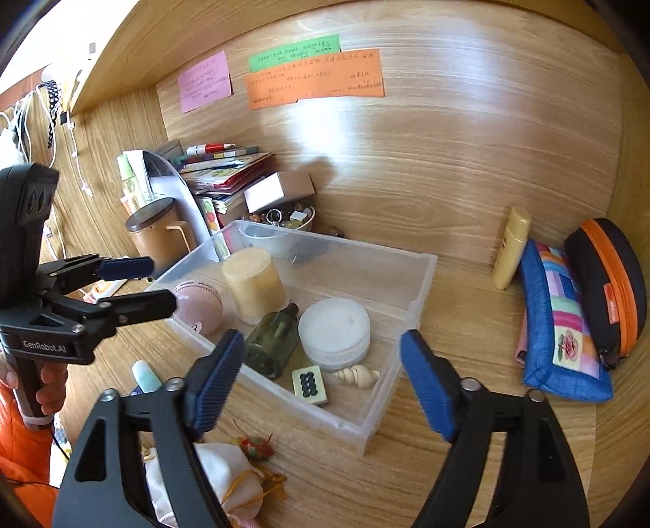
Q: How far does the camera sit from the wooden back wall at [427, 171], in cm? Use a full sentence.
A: The distance from the camera to the wooden back wall at [427, 171] is 27.1 centimeters.
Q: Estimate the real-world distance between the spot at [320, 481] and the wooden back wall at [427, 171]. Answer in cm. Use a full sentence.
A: Measured point to point, the spot at [320, 481] and the wooden back wall at [427, 171] are 33.6 centimeters apart.
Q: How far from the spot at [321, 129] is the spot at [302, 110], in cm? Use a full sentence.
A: Measured in 3D, the distance from the spot at [302, 110] to the spot at [321, 129] is 3.9 centimeters.
